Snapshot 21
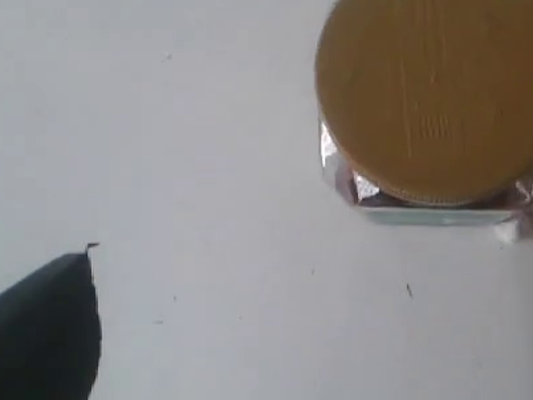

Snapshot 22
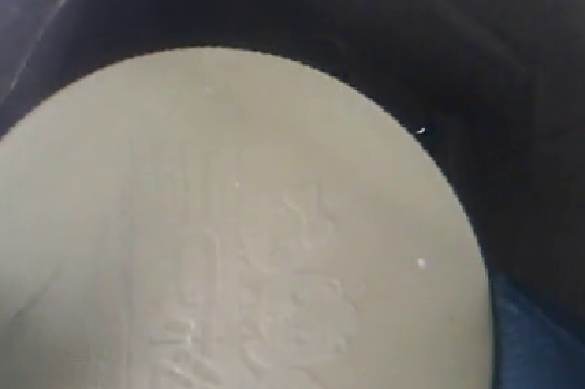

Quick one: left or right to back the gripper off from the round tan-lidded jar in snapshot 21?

Left.

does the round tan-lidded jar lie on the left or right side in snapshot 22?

Left.

